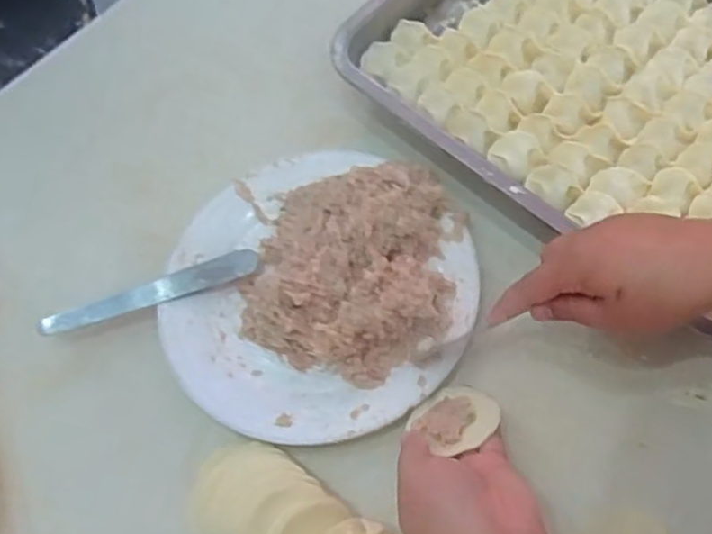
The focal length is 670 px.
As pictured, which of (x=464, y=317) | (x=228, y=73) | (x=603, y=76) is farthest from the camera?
(x=228, y=73)

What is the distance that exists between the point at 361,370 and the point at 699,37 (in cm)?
37.2

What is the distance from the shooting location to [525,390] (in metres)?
0.445

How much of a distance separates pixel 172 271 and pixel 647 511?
14.88 inches

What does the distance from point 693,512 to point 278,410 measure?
0.284 metres

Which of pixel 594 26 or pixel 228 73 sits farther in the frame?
pixel 228 73

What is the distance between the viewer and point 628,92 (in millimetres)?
518

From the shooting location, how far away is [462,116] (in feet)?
1.738

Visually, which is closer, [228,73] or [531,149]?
[531,149]

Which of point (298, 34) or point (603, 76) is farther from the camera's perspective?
point (298, 34)

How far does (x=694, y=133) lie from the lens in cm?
48.1

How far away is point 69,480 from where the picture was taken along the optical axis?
487 millimetres

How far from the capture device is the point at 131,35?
671mm

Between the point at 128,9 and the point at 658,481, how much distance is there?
60.9 cm

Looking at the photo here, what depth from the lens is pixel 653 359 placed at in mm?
437

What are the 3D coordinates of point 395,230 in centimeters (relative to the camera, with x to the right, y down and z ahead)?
(3.2, -2.4, 49.1)

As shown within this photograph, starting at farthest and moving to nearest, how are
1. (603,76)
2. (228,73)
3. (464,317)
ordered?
(228,73)
(603,76)
(464,317)

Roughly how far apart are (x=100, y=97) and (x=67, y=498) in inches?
13.52

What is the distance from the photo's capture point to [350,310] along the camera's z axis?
1.550 feet

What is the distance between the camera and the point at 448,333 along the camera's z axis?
45.8 centimetres

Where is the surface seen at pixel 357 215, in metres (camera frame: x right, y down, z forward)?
(0.005, -0.034, 0.490)

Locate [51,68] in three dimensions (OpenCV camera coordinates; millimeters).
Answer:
(-257, -166, 680)

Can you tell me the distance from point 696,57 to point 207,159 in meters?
0.406
